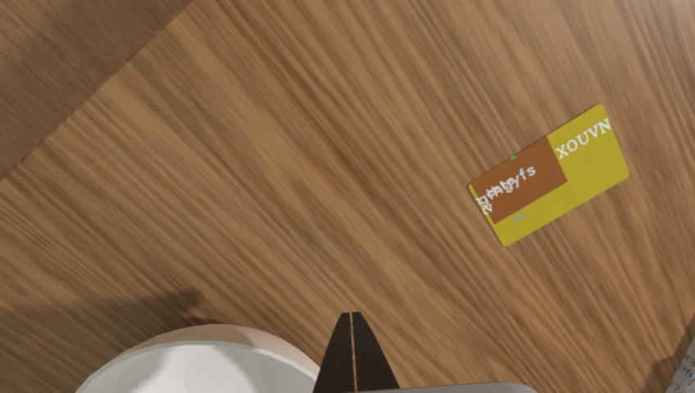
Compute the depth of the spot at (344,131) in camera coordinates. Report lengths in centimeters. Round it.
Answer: 21 centimeters
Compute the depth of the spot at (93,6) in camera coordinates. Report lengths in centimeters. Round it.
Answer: 73 centimeters
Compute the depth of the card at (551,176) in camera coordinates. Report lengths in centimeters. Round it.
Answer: 22 centimeters
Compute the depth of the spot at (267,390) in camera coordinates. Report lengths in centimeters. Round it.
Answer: 27 centimeters
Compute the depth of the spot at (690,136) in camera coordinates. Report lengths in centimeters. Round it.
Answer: 22 centimeters
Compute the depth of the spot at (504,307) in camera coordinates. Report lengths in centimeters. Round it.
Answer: 26 centimeters
